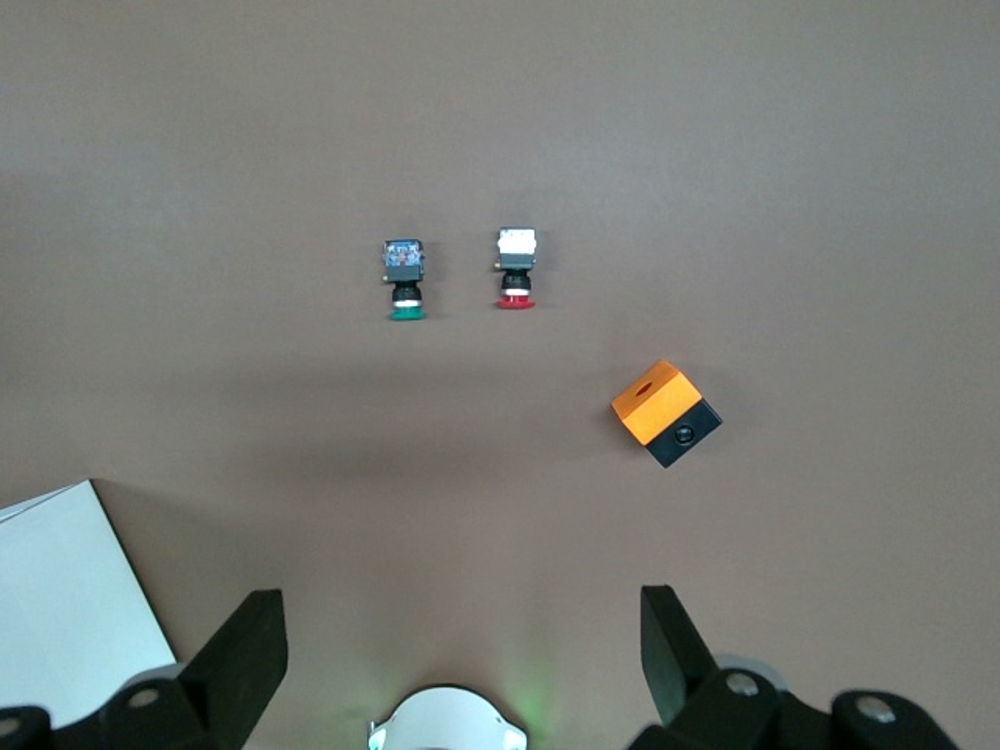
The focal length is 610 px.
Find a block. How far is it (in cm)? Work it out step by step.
Pixel: (664, 413)
Endpoints: (638, 380), (693, 445)
Span in pixels = sqrt((693 - 638)**2 + (445 - 380)**2) = 85 px
Physical span ~ 8.5 cm
Depth = focal length * physical span / span in pixels = 610 * 8.5 / 85 = 61.0 cm
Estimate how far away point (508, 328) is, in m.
0.632
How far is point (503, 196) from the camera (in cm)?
60.5
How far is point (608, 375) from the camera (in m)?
0.639
